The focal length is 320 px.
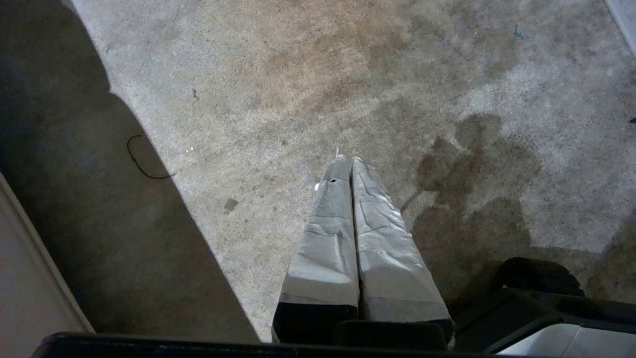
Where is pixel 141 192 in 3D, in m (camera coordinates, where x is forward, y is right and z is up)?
(0.551, -0.303, -0.014)

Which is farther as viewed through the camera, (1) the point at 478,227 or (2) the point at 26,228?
(1) the point at 478,227

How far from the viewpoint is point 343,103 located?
0.53 metres

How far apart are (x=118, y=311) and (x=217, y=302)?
0.594ft

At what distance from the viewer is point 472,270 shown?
55.9 centimetres

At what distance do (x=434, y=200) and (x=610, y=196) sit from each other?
0.30 meters

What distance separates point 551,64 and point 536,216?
25.2 centimetres

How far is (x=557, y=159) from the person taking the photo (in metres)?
0.54

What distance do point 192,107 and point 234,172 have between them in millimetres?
129

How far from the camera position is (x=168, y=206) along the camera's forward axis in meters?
0.55

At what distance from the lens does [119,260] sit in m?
0.56

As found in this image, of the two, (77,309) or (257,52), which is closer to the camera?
(77,309)

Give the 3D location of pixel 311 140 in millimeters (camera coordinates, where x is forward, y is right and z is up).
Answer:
(540, -10, 74)

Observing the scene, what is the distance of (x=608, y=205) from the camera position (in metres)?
0.54

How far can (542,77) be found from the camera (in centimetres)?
52.4

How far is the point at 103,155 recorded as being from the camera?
54.6cm

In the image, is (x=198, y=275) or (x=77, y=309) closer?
(x=77, y=309)

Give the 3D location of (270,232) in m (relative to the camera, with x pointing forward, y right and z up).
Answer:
(0.556, -0.082, -0.082)

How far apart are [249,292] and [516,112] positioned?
0.55 meters

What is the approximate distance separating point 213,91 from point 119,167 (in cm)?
20.9

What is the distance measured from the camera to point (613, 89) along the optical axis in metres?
0.53
